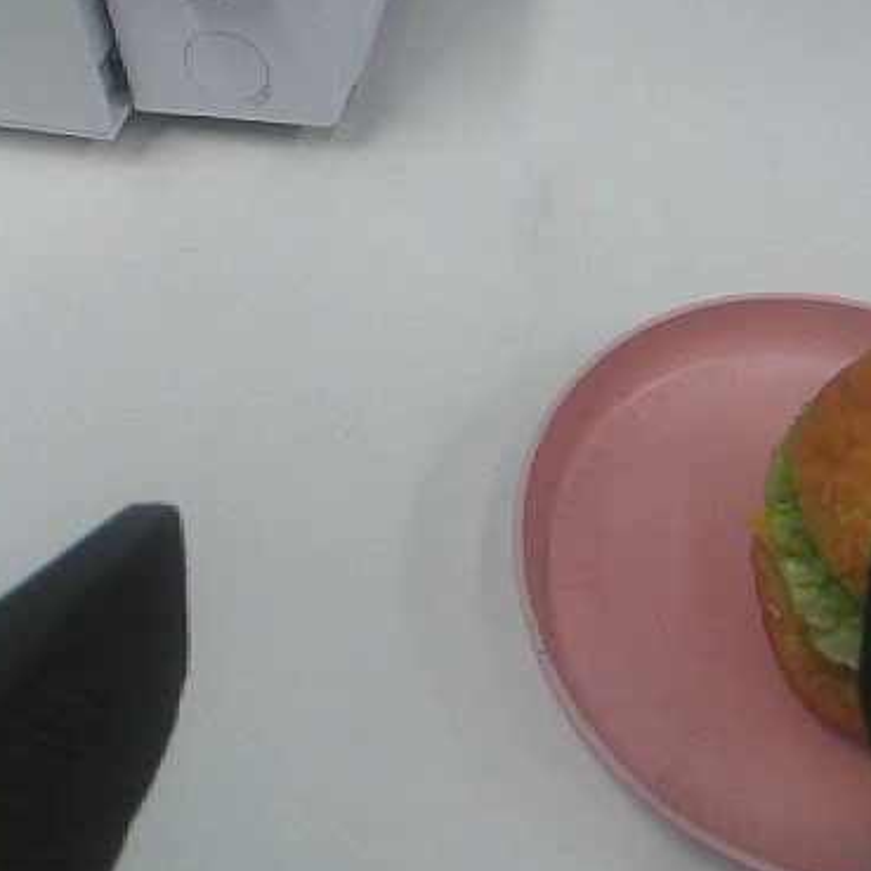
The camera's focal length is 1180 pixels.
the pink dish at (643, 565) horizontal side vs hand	Right
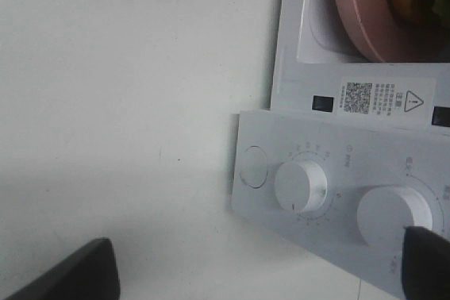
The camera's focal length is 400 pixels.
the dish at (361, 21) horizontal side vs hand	Right
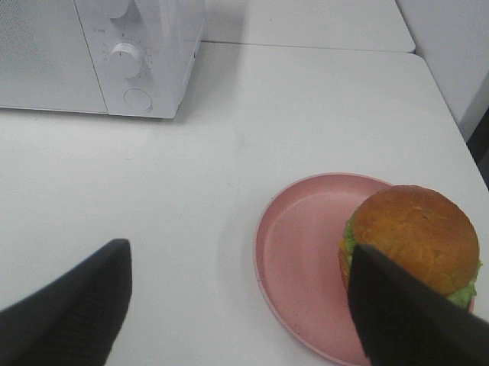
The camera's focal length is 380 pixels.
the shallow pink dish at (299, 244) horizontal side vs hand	Right
